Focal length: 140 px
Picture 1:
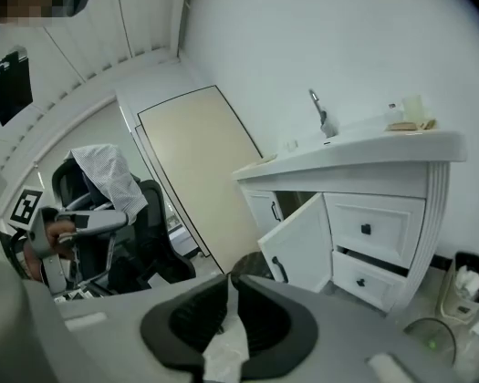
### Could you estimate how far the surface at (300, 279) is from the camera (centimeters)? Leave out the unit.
39.4

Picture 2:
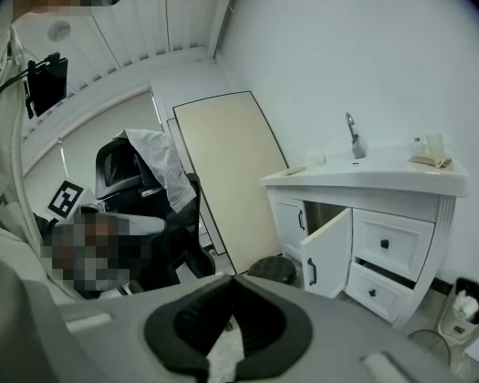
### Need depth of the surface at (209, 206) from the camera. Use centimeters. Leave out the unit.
118.9

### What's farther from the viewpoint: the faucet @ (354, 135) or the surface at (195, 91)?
surface at (195, 91)

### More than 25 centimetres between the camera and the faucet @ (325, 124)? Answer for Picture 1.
Yes

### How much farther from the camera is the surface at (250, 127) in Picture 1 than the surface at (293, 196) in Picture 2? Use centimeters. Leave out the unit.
55.2

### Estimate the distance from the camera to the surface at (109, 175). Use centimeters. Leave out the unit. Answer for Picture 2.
36.8

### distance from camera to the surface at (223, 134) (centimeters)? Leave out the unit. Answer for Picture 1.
130.7

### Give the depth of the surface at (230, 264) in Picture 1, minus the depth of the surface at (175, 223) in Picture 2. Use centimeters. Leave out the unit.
53.8

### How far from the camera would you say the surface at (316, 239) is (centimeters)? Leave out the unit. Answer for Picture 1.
42.4

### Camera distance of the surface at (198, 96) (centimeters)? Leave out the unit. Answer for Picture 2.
164.8

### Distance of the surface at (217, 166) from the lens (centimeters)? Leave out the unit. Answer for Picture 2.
125.8

